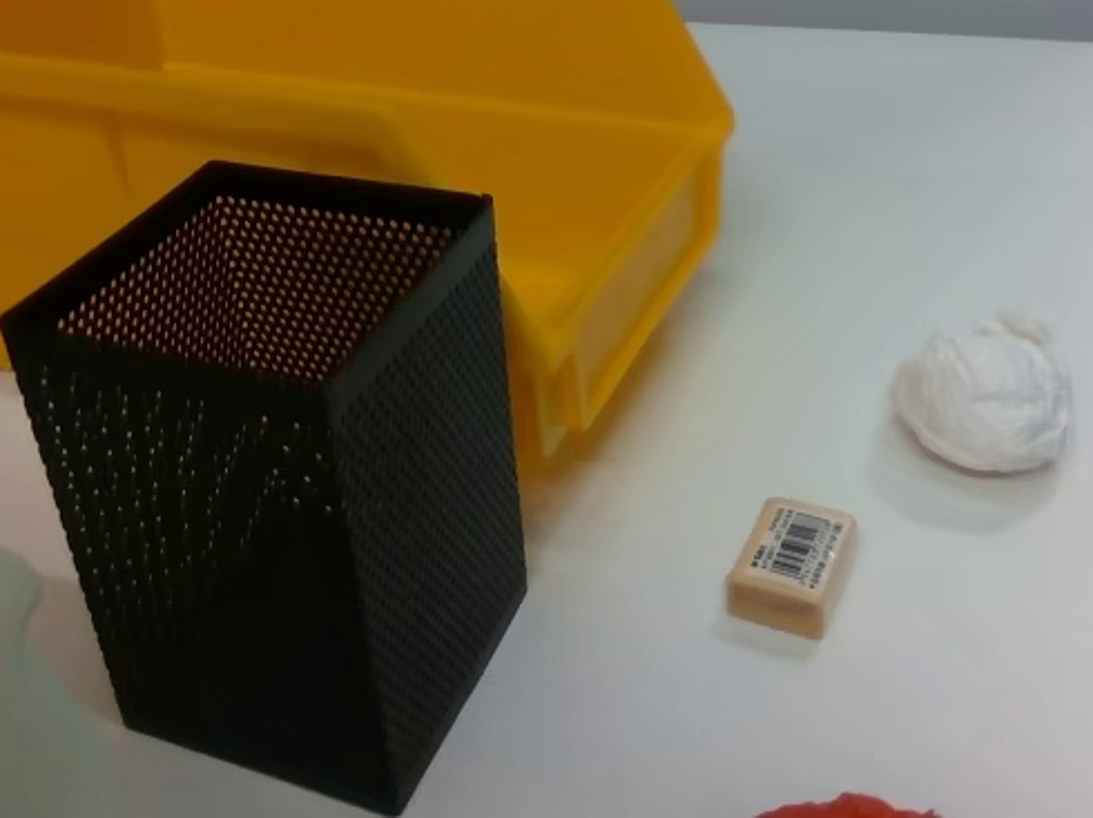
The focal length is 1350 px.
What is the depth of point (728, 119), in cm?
40.9
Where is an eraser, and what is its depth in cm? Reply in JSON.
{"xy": [790, 565], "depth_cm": 31.5}
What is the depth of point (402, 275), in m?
0.296
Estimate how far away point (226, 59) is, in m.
0.478
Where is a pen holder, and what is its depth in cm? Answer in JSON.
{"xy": [284, 482], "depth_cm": 24.0}
